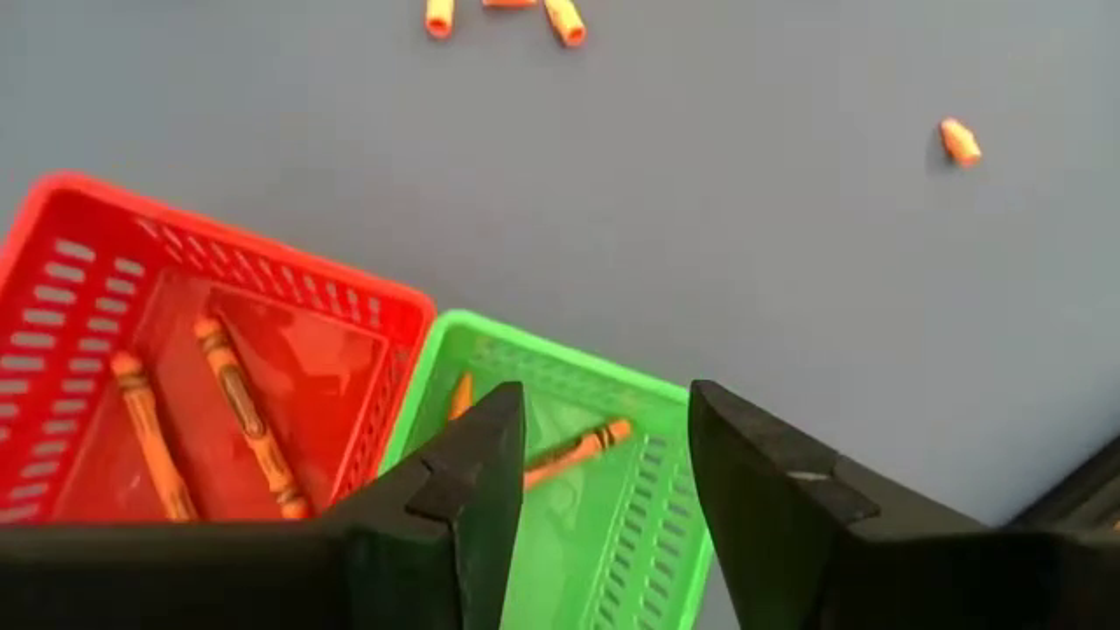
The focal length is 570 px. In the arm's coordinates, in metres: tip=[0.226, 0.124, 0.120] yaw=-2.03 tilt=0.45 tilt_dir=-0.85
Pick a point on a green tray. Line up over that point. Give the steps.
Green tray: at (595, 457)
Spot straight below the gripper: (539, 378)
Error right in the picture ≈ 0.030 m
Error up in the picture ≈ -0.035 m
Picture right, in the arm's axes = (cos(yaw), sin(yaw)) = (cos(-2.03), sin(-2.03)) = (-0.443, -0.896)
Picture up, in the arm's axes = (-sin(yaw), cos(yaw)) = (0.896, -0.443)
Move = error right * picture right + error up * picture up = 0.030 * (-0.443, -0.896) + (-0.035) * (0.896, -0.443) = (-0.045, -0.011) m
New position = tip + move = (0.226, 0.124) + (-0.045, -0.011) = (0.181, 0.113) m
Distance to move = sqrt((-0.045)^2 + (-0.011)^2) = 0.046 m
Lined up already (within 0.02 m)? 0.046 >= 0.02, so no
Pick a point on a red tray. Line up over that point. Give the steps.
Red tray: at (105, 300)
Spot straight below the gripper: (539, 378)
Error right in the picture ≈ -0.144 m
Error up in the picture ≈ 0.025 m
Picture right, in the arm's axes = (cos(yaw), sin(yaw)) = (cos(-2.03), sin(-2.03)) = (-0.443, -0.896)
Picture up, in the arm's axes = (-sin(yaw), cos(yaw)) = (0.896, -0.443)
Move = error right * picture right + error up * picture up = -0.144 * (-0.443, -0.896) + 0.025 * (0.896, -0.443) = (0.086, 0.118) m
New position = tip + move = (0.226, 0.124) + (0.086, 0.118) = (0.312, 0.242) m
Distance to move = sqrt(0.086^2 + 0.118^2) = 0.146 m
Lined up already (within 0.02 m)? 0.146 >= 0.02, so no
